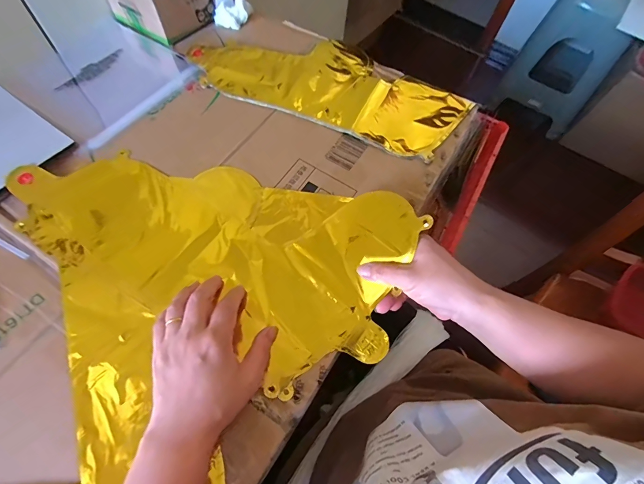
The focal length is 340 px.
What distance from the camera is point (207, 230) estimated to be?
1.291 feet

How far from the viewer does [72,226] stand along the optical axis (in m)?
0.38

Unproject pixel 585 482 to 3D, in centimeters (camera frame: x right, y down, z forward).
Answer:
(14.1, 12.9, 18.1)

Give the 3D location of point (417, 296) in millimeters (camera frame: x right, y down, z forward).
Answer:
(92, 53, 326)

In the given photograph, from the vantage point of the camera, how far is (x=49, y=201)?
39.2 cm

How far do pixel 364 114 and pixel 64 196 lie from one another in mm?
399

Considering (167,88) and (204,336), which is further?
(167,88)

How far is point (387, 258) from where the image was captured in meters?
0.36

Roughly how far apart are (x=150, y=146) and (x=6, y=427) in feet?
1.07

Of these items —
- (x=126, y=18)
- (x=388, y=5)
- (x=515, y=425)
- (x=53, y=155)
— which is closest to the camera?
(x=515, y=425)

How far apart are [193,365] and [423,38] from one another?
1897mm

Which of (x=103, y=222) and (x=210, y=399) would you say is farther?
(x=103, y=222)

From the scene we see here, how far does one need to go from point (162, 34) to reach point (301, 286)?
0.46 m

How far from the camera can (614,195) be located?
5.224 ft

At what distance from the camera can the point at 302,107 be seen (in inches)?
19.43

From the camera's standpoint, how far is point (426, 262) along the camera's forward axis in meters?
0.32

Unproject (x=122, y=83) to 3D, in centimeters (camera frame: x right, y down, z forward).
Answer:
(-35.9, -28.5, 61.1)

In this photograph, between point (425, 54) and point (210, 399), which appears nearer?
point (210, 399)

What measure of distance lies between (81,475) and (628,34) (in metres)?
1.85

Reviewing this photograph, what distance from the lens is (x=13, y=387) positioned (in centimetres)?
30.8

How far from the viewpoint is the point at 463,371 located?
46.5 cm

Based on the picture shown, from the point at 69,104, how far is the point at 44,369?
1.540ft

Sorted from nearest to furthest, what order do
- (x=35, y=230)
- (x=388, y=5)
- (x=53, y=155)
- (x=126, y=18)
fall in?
(x=35, y=230) < (x=53, y=155) < (x=126, y=18) < (x=388, y=5)
